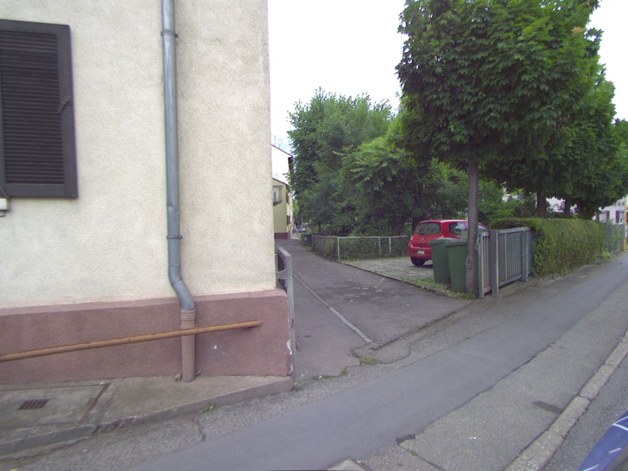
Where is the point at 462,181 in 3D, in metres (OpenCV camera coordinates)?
(6.68, -2.32, 17.59)

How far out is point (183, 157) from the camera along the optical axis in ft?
10.8

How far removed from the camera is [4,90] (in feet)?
9.67

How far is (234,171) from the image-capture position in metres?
3.39

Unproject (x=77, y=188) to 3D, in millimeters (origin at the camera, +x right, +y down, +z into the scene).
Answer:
(-1893, -364, 3108)

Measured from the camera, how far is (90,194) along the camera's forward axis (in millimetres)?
3175

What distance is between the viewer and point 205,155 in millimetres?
3329

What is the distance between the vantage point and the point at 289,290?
9.16 meters

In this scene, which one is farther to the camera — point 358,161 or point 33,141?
point 358,161

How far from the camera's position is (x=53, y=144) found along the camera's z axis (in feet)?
9.89

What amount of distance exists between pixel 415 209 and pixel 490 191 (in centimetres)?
406

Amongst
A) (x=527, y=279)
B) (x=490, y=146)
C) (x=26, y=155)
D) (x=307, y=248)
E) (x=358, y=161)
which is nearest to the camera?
(x=26, y=155)

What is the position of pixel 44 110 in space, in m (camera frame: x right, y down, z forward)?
(-2.09, -0.93, 3.00)

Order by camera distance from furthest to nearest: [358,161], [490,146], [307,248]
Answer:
[307,248]
[358,161]
[490,146]

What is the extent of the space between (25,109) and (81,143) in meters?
0.44

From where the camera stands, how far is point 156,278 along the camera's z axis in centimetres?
328

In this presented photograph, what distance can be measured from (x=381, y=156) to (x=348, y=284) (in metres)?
8.88

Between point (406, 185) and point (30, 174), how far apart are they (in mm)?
16850

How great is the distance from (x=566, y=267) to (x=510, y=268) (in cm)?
453

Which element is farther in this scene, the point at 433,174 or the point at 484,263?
the point at 433,174

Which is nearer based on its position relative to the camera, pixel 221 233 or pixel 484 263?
pixel 221 233

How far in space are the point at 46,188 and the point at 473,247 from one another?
22.1ft

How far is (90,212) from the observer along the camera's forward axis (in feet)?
10.4
